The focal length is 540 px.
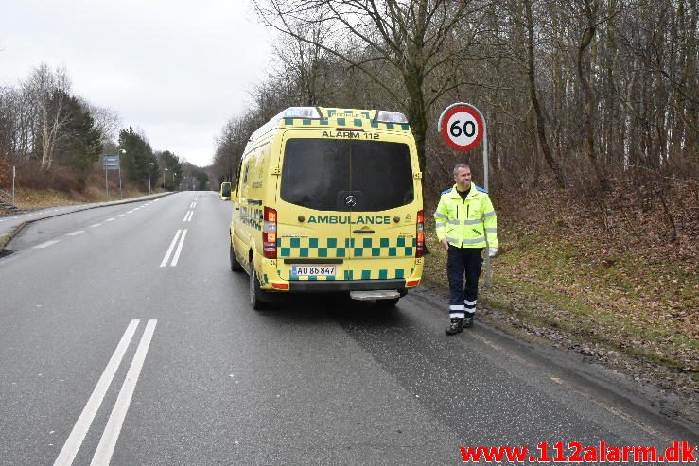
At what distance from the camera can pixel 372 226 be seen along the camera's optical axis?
20.8 ft

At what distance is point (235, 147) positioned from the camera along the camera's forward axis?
72562mm

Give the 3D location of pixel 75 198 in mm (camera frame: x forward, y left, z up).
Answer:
(51656, 26025, 3231)

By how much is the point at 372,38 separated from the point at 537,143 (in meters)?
7.87

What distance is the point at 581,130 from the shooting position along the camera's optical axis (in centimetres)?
1656

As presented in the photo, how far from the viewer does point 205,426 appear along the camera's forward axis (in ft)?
12.0

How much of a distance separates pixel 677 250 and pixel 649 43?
3.86 m

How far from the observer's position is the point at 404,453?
327cm

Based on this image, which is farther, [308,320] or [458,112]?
[458,112]

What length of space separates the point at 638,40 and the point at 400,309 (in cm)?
753

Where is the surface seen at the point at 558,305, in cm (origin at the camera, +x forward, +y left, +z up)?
(716, -275, -96)

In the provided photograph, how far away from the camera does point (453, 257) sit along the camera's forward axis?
20.5 feet

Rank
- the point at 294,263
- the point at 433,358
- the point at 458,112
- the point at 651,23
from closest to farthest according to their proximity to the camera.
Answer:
the point at 433,358
the point at 294,263
the point at 458,112
the point at 651,23

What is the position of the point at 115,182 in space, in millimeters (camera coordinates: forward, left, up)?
(79312, 34033, 7303)

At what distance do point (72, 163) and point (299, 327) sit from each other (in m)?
61.3

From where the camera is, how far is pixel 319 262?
20.6 ft

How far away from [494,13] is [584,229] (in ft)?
16.7

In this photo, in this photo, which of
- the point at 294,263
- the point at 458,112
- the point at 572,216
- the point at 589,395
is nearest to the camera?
the point at 589,395

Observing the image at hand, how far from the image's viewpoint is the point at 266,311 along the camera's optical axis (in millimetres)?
7043

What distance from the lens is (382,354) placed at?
5254 millimetres

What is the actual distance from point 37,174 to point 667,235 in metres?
49.5

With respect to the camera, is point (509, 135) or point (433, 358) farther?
point (509, 135)
